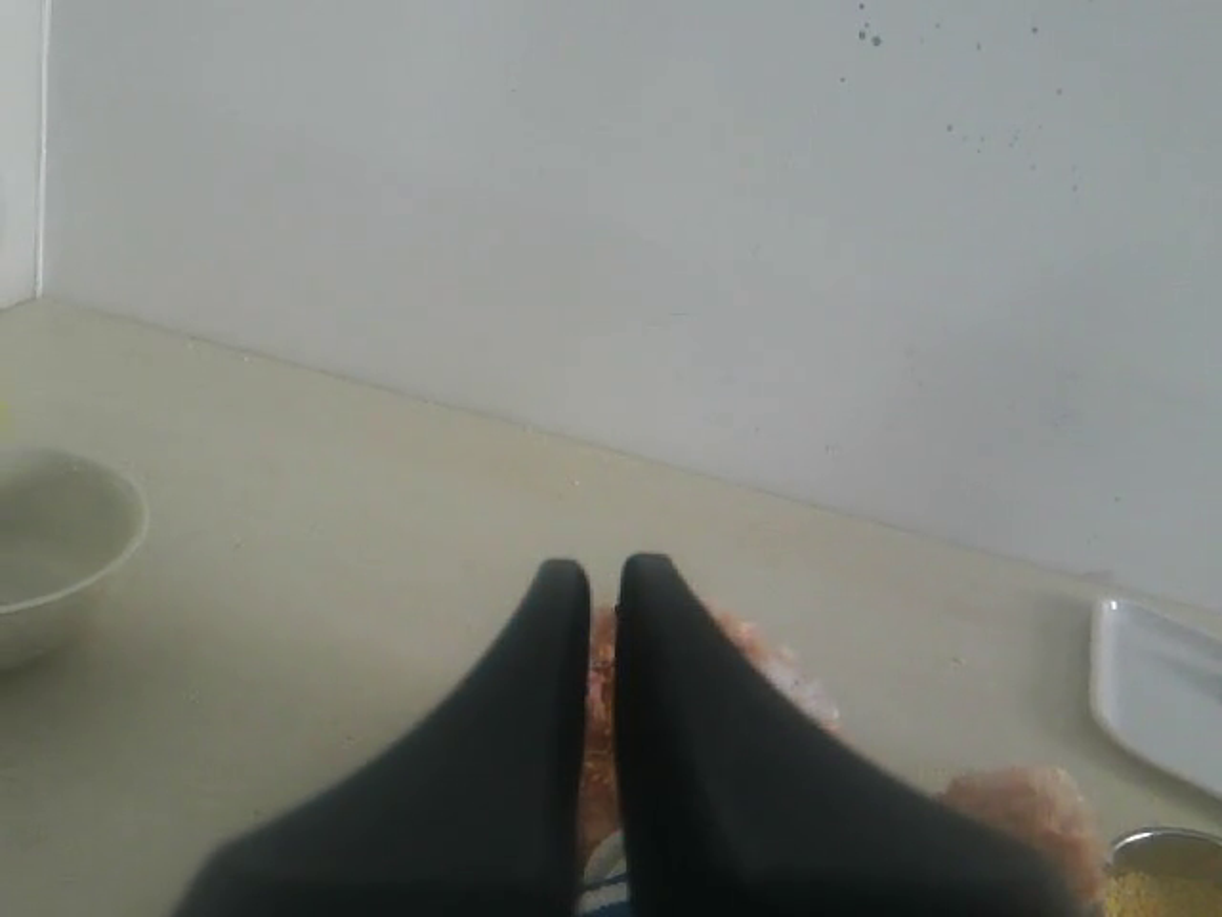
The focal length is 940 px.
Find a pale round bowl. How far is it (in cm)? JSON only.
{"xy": [73, 516], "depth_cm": 44.7}
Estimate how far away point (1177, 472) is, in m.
0.693
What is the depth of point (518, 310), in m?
0.686
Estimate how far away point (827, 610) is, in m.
0.592
